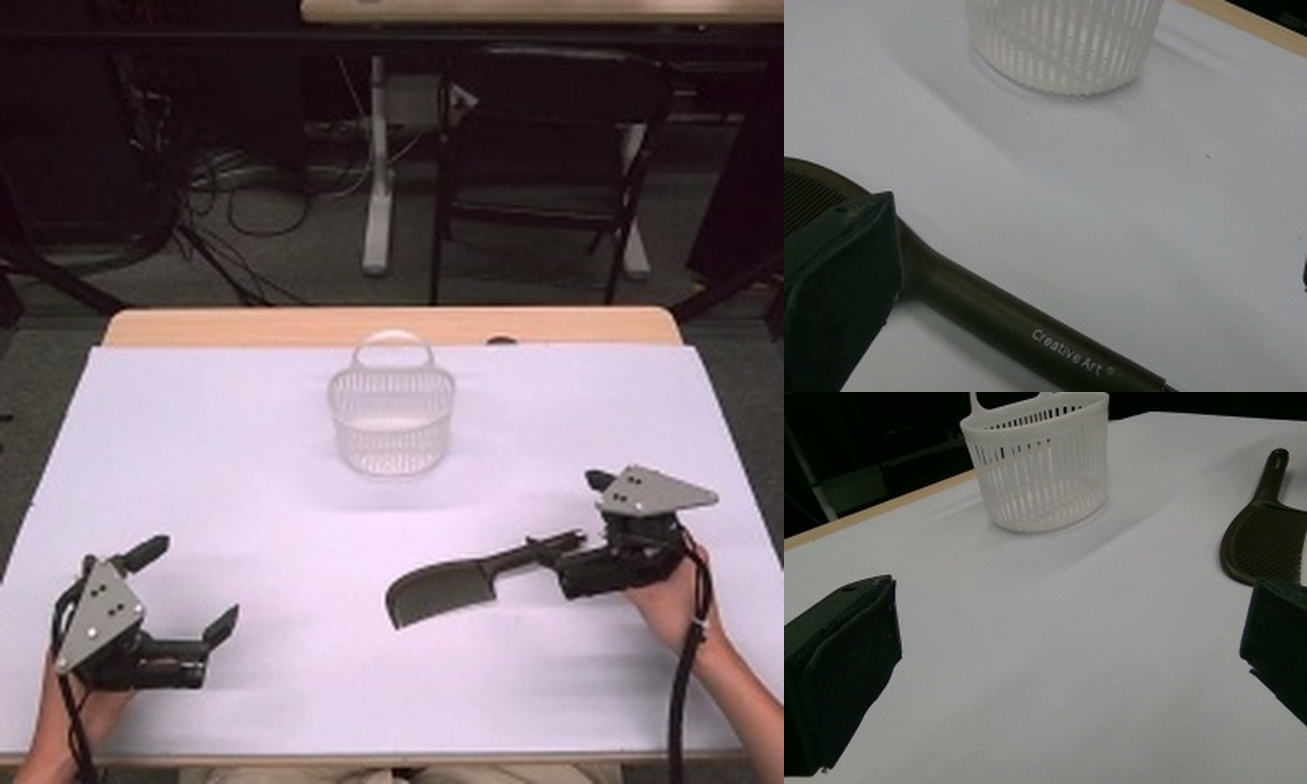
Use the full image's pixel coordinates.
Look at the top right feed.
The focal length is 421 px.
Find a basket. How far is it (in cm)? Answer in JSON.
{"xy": [1068, 16], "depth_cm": 21.8}
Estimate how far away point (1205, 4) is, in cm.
41.7
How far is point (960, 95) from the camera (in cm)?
25.4
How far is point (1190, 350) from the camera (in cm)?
16.0
